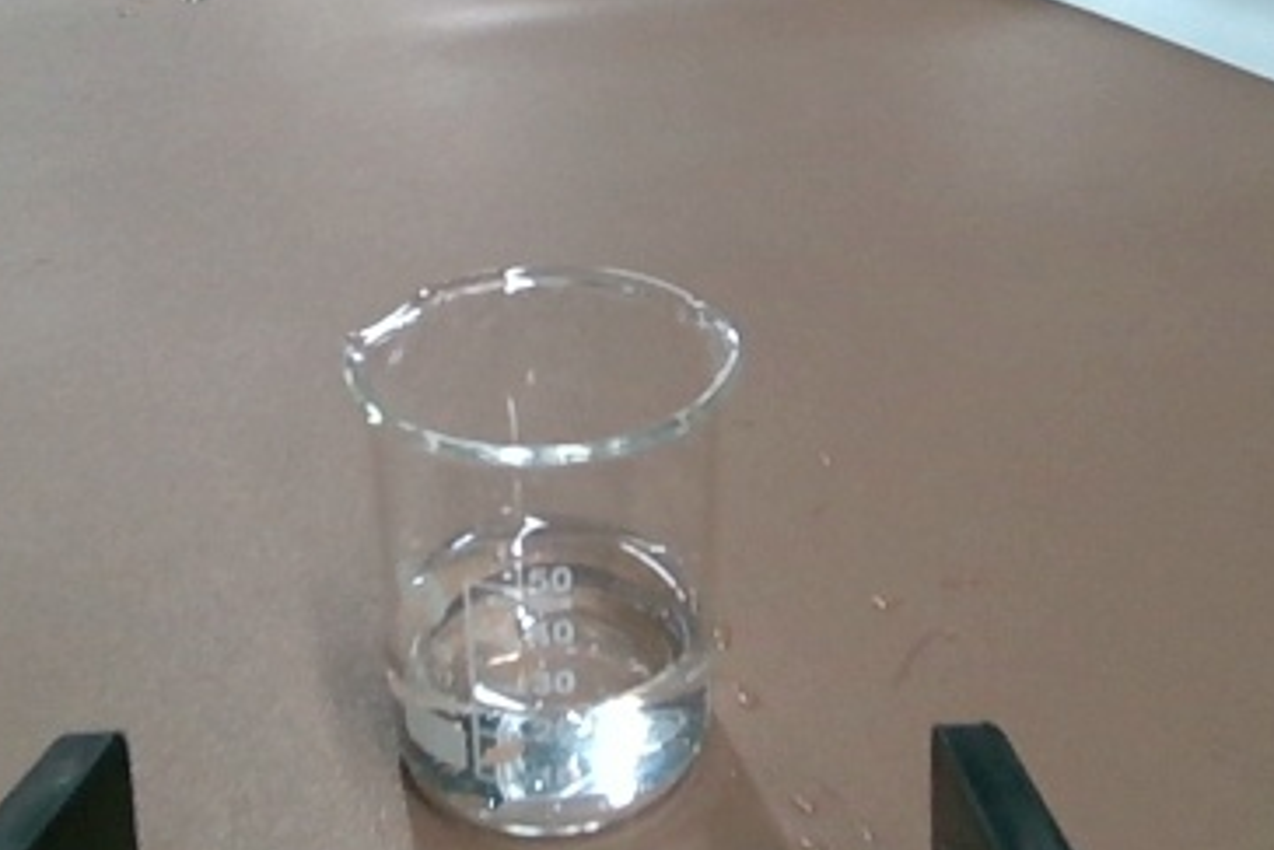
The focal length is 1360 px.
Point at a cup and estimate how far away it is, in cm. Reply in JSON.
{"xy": [537, 404], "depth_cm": 19.1}
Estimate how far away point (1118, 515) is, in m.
0.232
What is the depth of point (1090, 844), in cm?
16.9
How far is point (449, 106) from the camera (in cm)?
42.9
